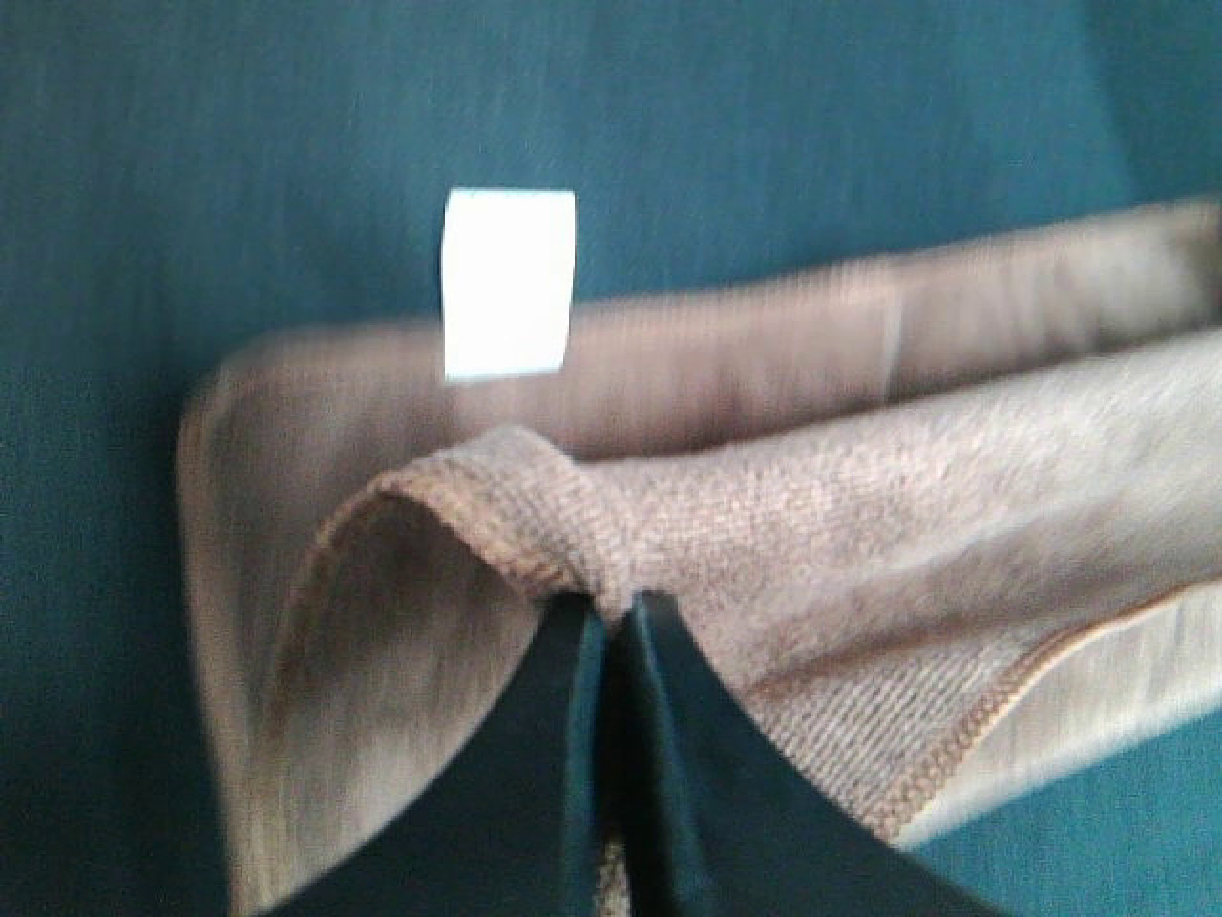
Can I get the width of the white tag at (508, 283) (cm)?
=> 3 cm
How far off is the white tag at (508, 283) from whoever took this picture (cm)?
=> 21 cm
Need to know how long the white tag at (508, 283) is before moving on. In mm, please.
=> 43 mm
